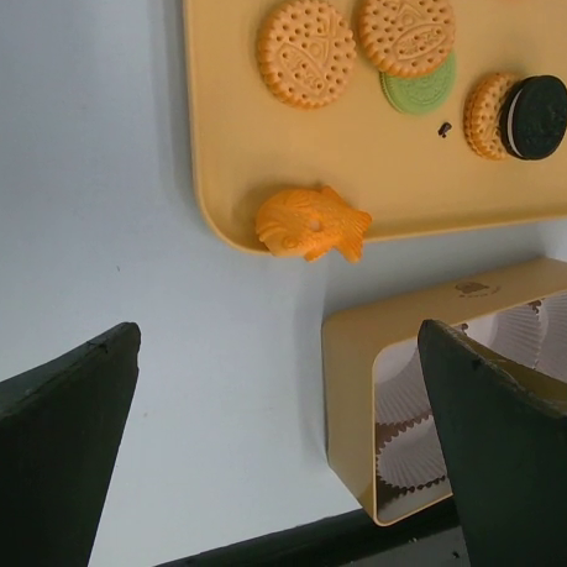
Q: After a horizontal mirror of the image, is the orange cookie @ (x=308, y=45) found to the left or right of the paper cup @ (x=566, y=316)?
A: Right
Q: If a plate must go to the right of both the orange fish-shaped snack and the paper cup in the image, which one must it go beside, the orange fish-shaped snack or the paper cup?
A: The paper cup
Q: To make the black cookie @ (x=535, y=115)'s bounding box enclose the orange fish-shaped snack as well, do you extend it on the right or left side?
A: Left
Q: On the horizontal interval spanning the centers of the orange cookie @ (x=308, y=45) and the black cookie @ (x=535, y=115), which end, left or right, is the orange cookie @ (x=308, y=45) at?
A: Left
Q: Were the two exactly the same model, which would appear bigger in this gripper's view, the paper cup or the orange cookie @ (x=308, y=45)?
A: The orange cookie
Q: Of the orange fish-shaped snack and the paper cup, is the orange fish-shaped snack the one that isn't nearer the camera?
A: No
